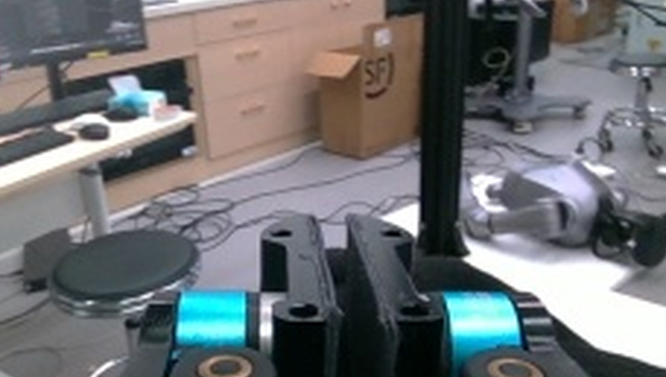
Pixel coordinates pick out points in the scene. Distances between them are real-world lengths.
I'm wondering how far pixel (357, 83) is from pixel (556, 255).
Around 145 centimeters.
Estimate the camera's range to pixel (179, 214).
Around 278 centimeters.
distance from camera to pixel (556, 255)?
Around 220 centimeters.
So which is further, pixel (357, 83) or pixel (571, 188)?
Pixel (357, 83).
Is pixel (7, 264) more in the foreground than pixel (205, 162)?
Yes.
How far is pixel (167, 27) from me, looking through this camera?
Around 286 centimeters.
